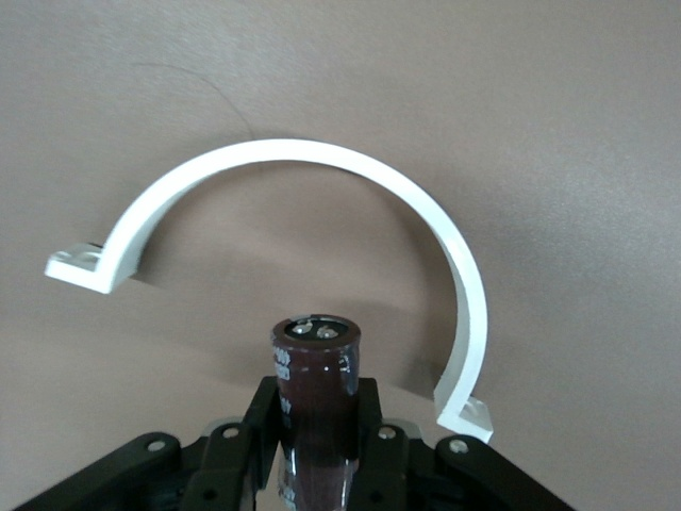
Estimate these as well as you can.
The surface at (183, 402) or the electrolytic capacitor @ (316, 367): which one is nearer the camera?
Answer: the electrolytic capacitor @ (316, 367)
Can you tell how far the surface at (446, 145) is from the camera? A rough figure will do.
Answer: around 17 centimetres
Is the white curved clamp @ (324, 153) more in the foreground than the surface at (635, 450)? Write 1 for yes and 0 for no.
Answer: 1
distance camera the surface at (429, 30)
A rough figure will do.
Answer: around 16 centimetres
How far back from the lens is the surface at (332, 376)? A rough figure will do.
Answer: around 13 centimetres
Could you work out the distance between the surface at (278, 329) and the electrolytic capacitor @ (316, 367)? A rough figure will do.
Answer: around 2 centimetres
